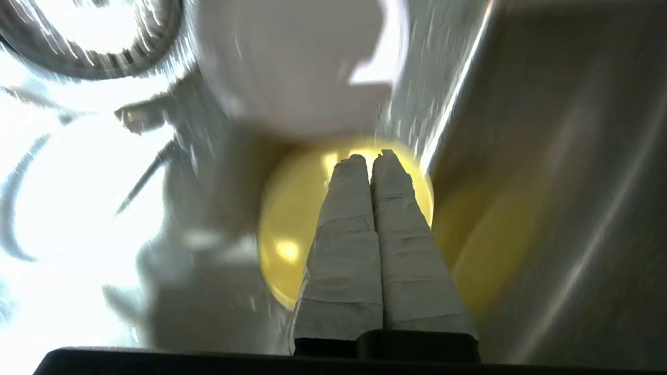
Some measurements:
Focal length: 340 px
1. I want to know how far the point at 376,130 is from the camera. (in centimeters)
Approx. 25.6 cm.
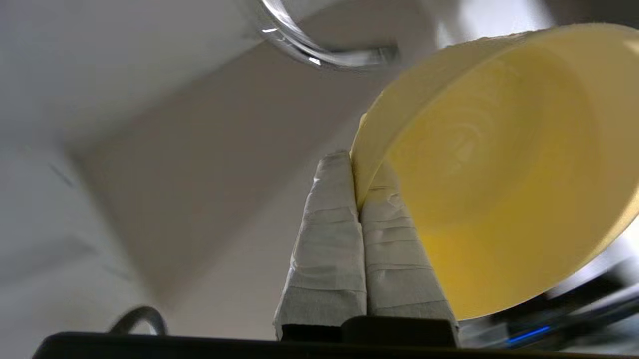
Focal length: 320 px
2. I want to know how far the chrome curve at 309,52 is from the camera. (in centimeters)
Approx. 26.3 cm.
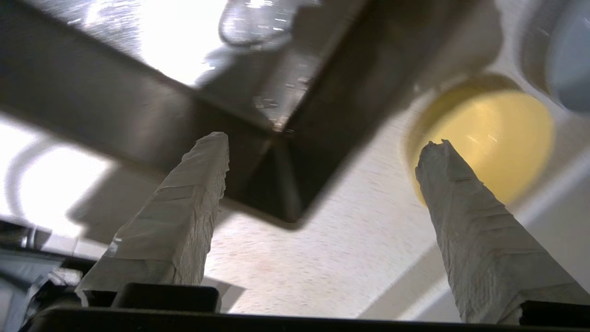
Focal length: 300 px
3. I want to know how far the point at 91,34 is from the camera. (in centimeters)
Approx. 39.3 cm.
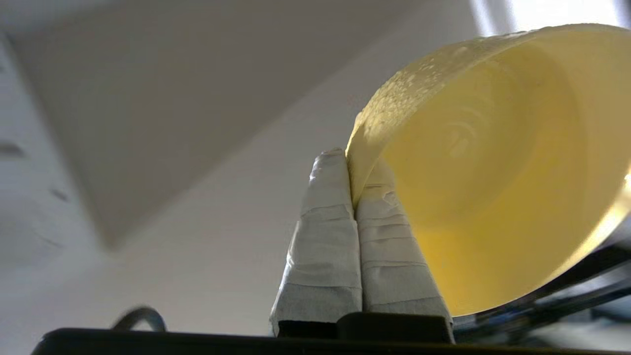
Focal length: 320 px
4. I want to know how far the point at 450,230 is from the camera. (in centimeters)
Approx. 20.0 cm.
